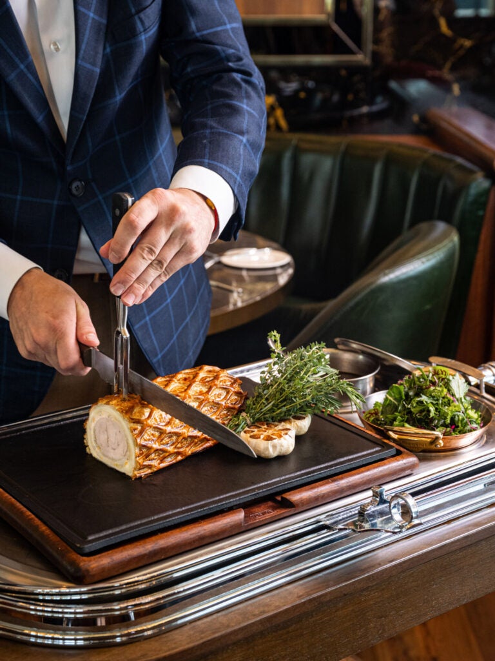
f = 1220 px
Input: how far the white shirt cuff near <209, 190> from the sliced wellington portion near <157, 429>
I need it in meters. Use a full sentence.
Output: The straight-line distance between the white shirt cuff near <209, 190> and the sliced wellington portion near <157, 429> is 0.33 metres.
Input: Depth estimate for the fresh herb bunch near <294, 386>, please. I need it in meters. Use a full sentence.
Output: The camera is separated from the fresh herb bunch near <294, 386> by 1.42 metres.
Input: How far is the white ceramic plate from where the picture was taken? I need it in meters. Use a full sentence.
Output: In camera coordinates, the white ceramic plate has a depth of 2.93 metres.
